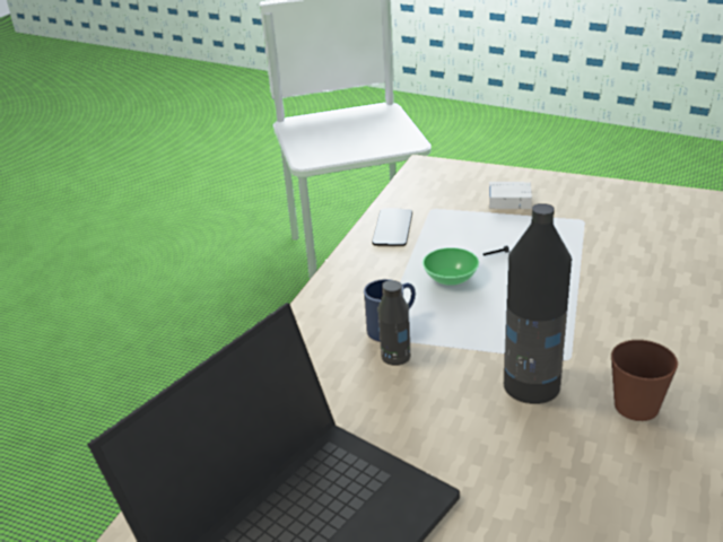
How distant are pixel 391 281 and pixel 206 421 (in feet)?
1.26

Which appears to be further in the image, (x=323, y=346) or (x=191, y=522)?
(x=323, y=346)

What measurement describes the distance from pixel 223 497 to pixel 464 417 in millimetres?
376

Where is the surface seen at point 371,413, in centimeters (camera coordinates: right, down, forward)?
(1.4, 21.6, 124.1)

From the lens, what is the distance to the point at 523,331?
3.841 ft

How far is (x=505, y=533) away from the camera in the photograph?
41.00 inches

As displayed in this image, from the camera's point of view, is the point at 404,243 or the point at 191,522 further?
the point at 404,243

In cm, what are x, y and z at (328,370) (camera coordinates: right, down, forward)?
(-5.4, 16.2, 133.2)

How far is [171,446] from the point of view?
1.01 m

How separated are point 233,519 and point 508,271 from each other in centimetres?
50.1

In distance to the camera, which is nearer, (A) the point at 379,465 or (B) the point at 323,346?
(A) the point at 379,465

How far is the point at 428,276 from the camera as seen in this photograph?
1546 mm

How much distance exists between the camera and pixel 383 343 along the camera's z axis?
1.32m

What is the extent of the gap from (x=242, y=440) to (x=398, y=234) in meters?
0.69

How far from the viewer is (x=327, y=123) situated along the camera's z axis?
8.937 feet

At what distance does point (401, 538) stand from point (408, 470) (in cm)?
11.4

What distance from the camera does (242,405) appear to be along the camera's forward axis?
1084mm

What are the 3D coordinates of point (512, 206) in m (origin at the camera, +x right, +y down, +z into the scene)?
(0.318, -0.137, 1.737)

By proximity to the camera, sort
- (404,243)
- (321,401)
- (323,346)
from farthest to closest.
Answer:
(404,243), (323,346), (321,401)

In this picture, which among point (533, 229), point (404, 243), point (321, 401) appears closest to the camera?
point (533, 229)

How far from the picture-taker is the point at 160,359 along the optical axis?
8.084 ft

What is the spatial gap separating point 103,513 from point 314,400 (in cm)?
105.0

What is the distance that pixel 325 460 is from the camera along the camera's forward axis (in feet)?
3.77
